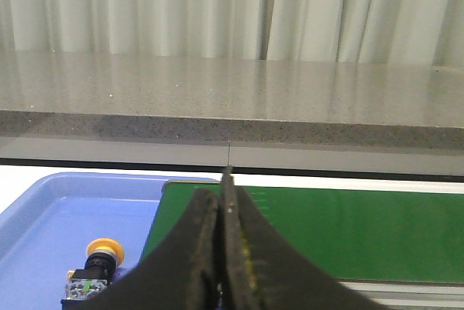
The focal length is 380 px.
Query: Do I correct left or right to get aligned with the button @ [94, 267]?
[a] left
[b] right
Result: a
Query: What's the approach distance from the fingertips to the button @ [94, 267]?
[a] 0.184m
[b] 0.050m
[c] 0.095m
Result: a
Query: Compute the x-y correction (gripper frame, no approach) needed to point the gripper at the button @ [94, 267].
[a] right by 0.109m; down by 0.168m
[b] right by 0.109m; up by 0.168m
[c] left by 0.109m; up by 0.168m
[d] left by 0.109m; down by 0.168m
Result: d
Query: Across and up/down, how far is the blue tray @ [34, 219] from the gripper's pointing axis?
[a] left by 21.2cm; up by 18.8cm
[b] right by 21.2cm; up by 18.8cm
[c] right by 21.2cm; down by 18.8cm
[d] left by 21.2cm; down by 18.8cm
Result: d
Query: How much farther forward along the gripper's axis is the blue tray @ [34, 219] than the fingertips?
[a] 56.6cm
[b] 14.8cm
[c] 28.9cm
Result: c
